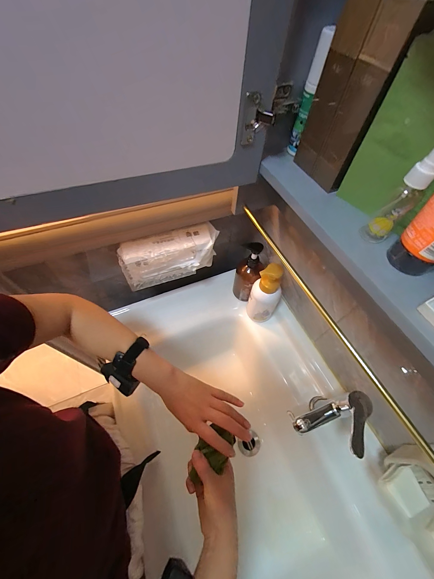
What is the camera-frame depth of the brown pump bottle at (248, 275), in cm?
62.3
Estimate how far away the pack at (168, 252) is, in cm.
56.8
